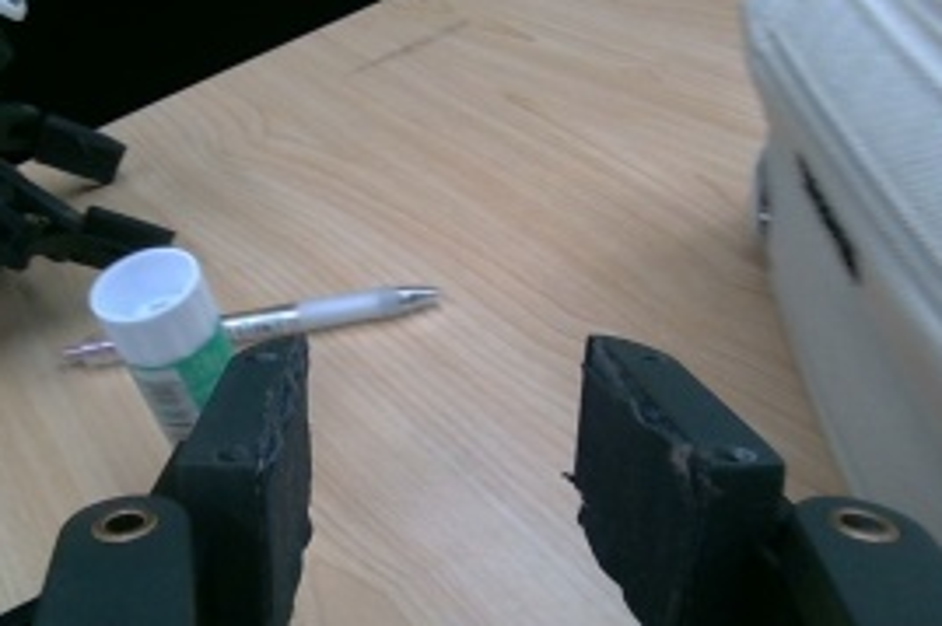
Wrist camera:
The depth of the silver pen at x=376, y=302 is 286 mm.
